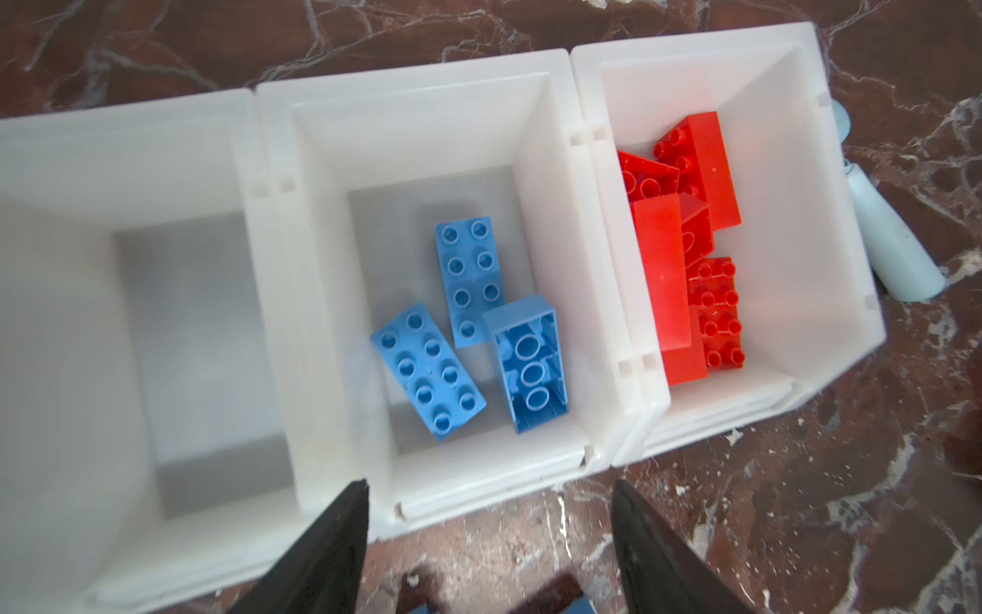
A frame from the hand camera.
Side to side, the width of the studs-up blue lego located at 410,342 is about 0.031m.
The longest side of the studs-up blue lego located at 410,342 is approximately 0.062m.
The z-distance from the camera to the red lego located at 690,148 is 0.199m.
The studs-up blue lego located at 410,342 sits 0.180m from the camera.
